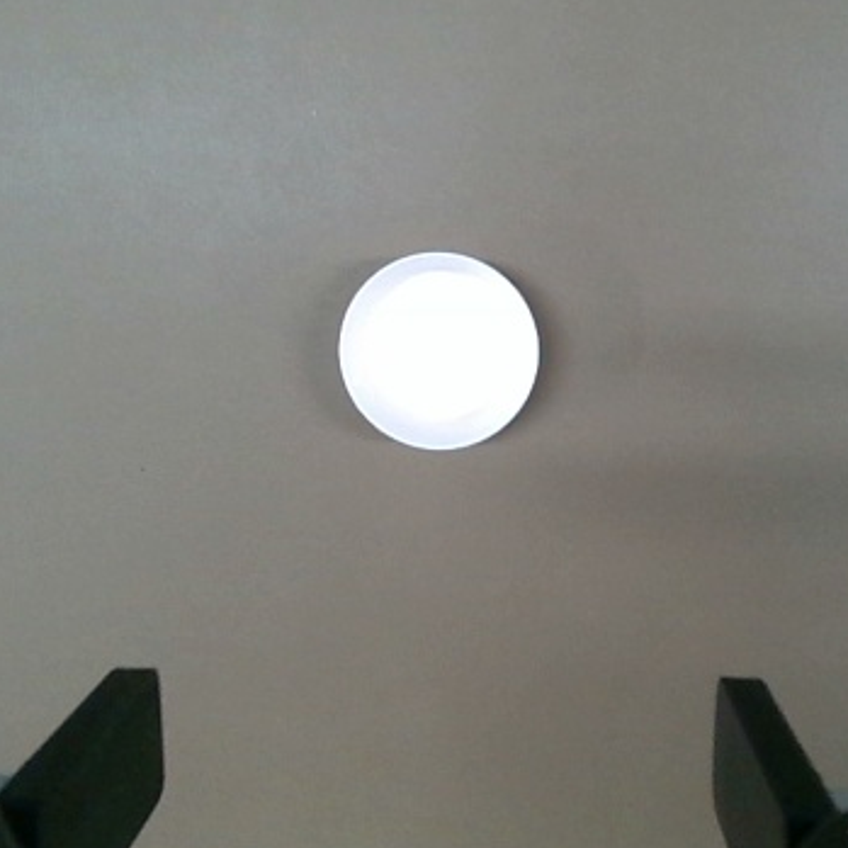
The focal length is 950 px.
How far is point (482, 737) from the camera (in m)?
0.646
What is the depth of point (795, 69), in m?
0.593
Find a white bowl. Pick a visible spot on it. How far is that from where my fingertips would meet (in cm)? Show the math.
Where the fingertips would meet: at (439, 731), depth ≈ 16.4 cm
White bowl: at (441, 351), depth ≈ 60.4 cm
Forward = object depth - fingertip depth = 60.4 - 16.4 = 44.0 cm
Right of the fingertips ≈ -2.6 cm
Down from the fingertips ≈ -7.7 cm
Distance = sqrt(forward^2 + right^2 + down^2) = sqrt(44.0^2 + (-2.6)^2 + (-7.7)^2) = 44.7 cm
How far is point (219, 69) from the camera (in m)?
0.591
